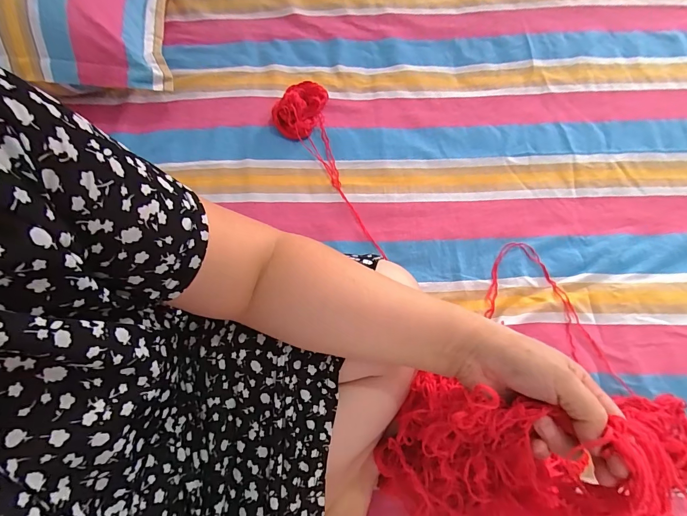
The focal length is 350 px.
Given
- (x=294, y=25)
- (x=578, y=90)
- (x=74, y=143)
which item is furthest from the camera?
(x=294, y=25)

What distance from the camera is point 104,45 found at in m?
0.535

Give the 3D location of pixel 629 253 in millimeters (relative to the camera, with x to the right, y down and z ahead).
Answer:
(419, -7, 516)

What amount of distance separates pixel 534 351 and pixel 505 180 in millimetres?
385

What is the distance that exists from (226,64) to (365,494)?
28.98 inches

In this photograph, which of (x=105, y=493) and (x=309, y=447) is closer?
(x=105, y=493)

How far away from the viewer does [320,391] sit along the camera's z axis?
0.339 meters

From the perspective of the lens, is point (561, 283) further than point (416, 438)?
Yes

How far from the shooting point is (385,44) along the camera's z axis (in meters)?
0.665

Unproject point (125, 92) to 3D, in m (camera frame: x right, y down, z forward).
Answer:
(-0.391, -0.297, 0.632)

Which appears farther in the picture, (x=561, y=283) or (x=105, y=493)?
(x=561, y=283)

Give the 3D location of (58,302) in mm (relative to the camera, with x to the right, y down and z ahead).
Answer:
(-156, 25, 193)

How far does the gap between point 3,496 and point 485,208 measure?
577 mm

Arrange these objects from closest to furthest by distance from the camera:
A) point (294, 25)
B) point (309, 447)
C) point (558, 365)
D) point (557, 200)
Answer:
point (558, 365) → point (309, 447) → point (557, 200) → point (294, 25)

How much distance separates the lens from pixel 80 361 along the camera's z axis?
0.204m

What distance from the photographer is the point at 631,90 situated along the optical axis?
0.610m

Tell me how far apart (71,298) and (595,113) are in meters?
0.764

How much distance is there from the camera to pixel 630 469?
0.216 m

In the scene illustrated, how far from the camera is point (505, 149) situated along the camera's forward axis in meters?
0.576

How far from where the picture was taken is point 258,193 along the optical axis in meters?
0.554

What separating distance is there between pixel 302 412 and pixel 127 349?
0.173m

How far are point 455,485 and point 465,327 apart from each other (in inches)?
6.24

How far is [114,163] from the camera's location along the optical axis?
0.215m
